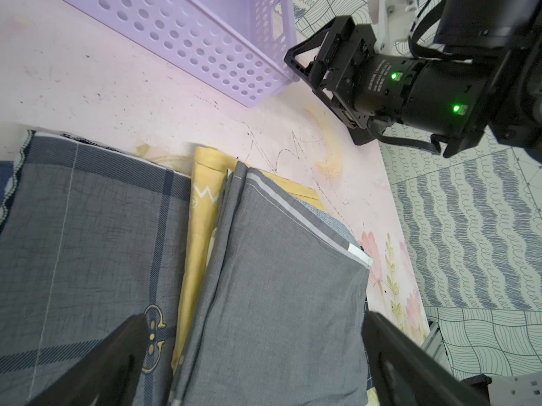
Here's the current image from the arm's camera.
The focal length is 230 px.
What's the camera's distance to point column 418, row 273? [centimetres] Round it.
~70 centimetres
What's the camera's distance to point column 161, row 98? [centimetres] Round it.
~23 centimetres
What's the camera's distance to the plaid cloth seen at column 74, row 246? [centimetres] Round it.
~14 centimetres
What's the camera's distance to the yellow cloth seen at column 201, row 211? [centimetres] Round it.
~21 centimetres
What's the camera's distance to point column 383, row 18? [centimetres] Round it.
~25 centimetres
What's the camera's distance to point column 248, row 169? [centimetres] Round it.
~24 centimetres
